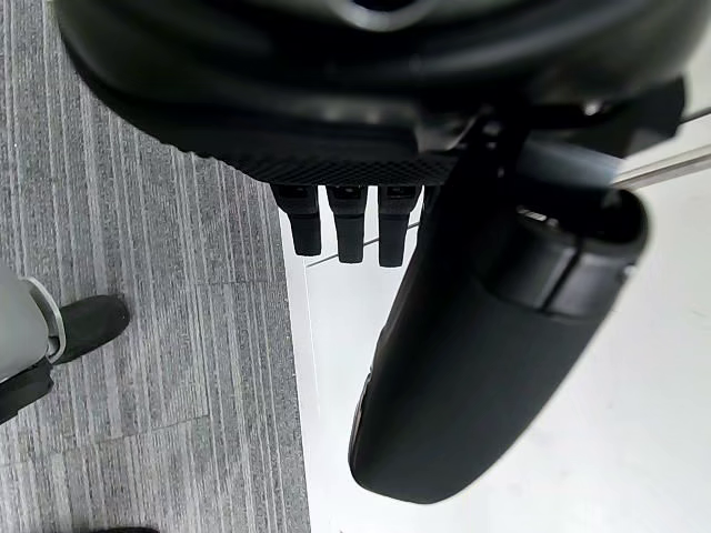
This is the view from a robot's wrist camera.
Query: Estimate the depth separation of the spot at column 70, row 382 relative to the spot at column 10, row 353. No need to be exact.
Result: 271 mm
Query: From where the camera is, is the spot at column 409, row 112 the more distant one compared to the spot at column 608, row 442? True or false?
Result: False
Query: Find the depth of the spot at column 72, row 167. No need to be exact.
Result: 477 mm
Query: The spot at column 647, row 371 vs the spot at column 204, row 461, which is nearer the lens?
Result: The spot at column 647, row 371
Query: So how far is the spot at column 70, row 382 from the spot at column 409, row 112? No need to be exact.
Result: 618 mm
Query: What is the true 3D distance from the spot at column 647, row 371 to the spot at column 72, row 167? No need to be exact.
Result: 688 mm
